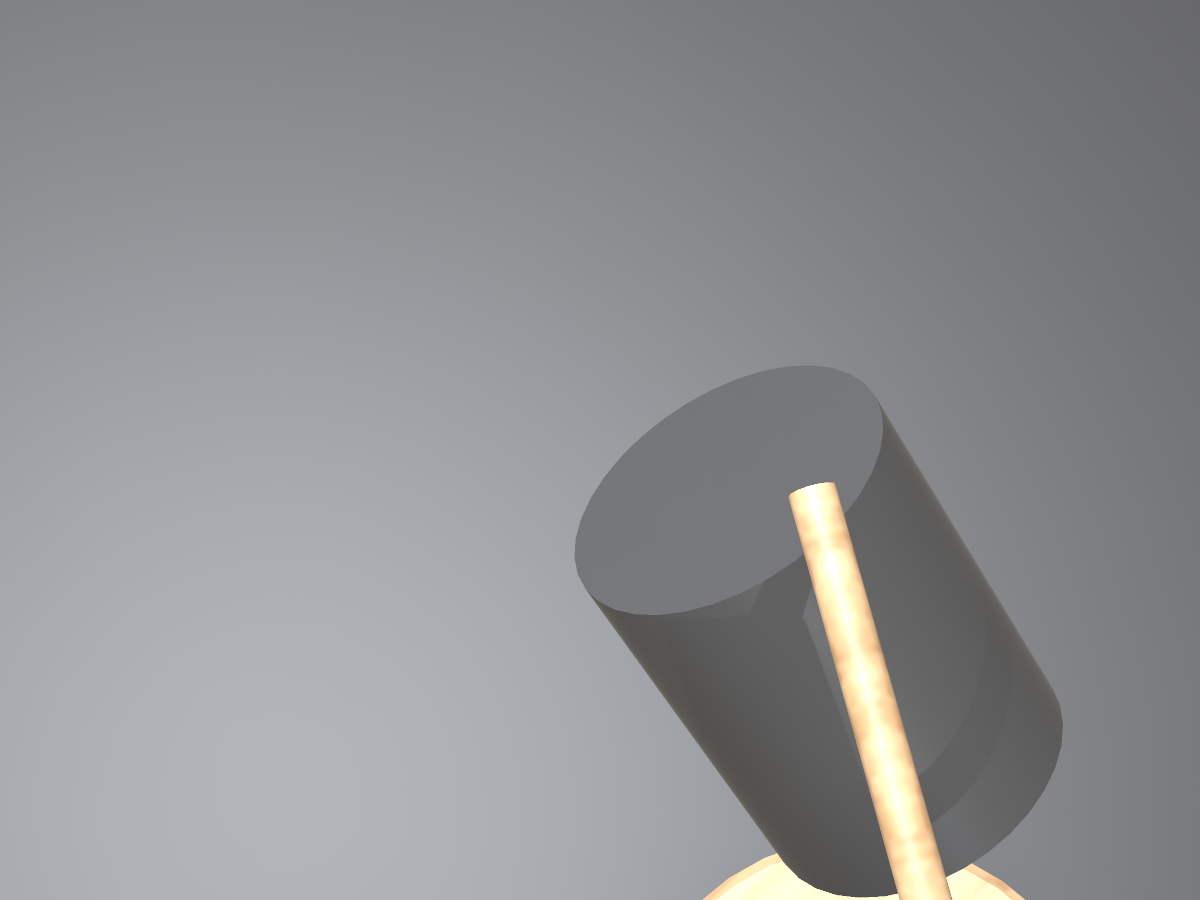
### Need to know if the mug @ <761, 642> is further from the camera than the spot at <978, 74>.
nope

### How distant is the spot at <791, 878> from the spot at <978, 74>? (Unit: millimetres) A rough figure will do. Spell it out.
two hundred sixty-two millimetres

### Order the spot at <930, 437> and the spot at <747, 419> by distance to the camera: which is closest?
the spot at <747, 419>

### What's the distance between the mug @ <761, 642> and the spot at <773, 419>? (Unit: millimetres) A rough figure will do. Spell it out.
fifty-seven millimetres

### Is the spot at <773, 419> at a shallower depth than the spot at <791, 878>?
yep

